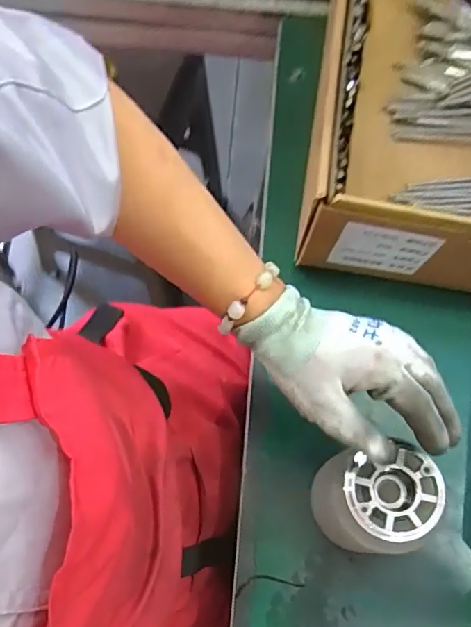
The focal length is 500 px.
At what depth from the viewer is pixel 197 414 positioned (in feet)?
1.501

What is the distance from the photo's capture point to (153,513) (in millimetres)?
292

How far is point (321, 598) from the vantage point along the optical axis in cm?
38.3

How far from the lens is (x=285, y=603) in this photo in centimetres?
38.0

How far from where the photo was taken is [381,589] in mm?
392

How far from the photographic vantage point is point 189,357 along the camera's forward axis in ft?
1.661

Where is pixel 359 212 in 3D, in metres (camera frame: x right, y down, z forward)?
(0.095, -0.068, 0.438)

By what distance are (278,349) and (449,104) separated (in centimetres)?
33.9

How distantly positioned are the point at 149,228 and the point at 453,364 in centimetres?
32.3

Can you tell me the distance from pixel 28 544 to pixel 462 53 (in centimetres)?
58.7

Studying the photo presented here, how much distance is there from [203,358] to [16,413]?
355mm

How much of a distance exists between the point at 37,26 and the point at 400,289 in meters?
0.366

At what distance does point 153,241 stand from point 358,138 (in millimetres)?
263

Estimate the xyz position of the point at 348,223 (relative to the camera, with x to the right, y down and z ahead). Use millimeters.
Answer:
(89, -62, 447)

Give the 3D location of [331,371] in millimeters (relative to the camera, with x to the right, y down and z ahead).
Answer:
(61, 42, 330)

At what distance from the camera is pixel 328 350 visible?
33.3cm

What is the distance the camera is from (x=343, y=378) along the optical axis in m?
0.332

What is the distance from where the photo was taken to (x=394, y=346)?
33.9 centimetres
